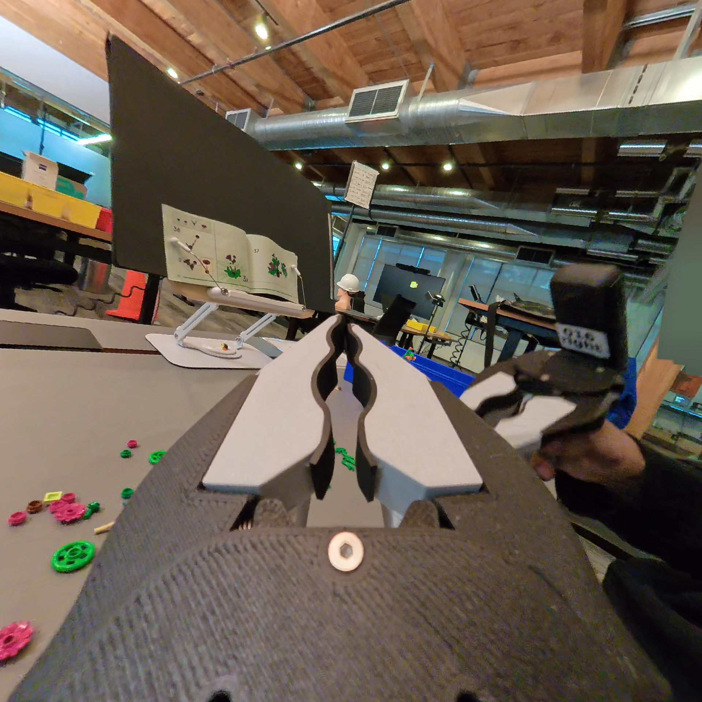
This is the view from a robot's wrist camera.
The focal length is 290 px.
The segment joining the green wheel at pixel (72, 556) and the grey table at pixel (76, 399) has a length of 0.20 m.
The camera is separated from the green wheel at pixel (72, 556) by 0.17 m.
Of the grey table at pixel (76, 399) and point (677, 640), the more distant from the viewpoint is the grey table at pixel (76, 399).
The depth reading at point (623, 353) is 0.24 m.
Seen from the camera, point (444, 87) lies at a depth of 2.91 m.
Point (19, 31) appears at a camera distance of 4.26 m.
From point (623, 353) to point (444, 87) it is 3.79 m.
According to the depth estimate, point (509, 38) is 2.62 m from the camera.
